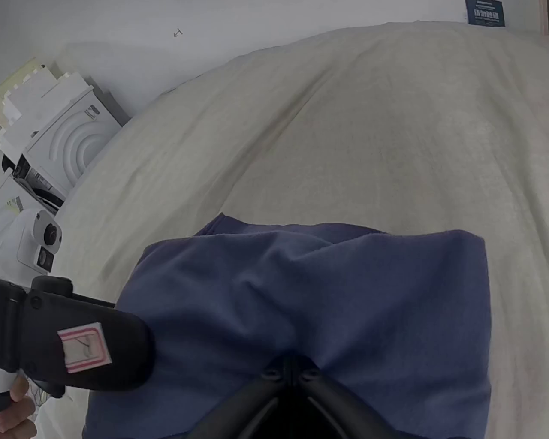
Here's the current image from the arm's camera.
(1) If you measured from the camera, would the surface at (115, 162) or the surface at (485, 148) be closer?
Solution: surface at (485, 148)
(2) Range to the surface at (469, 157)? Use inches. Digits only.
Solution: 6.0
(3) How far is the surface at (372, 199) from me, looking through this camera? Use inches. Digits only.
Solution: 6.5
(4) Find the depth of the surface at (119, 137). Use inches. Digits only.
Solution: 34.8
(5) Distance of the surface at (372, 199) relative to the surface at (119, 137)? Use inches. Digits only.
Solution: 42.6
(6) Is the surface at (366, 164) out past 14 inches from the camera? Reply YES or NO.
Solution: NO
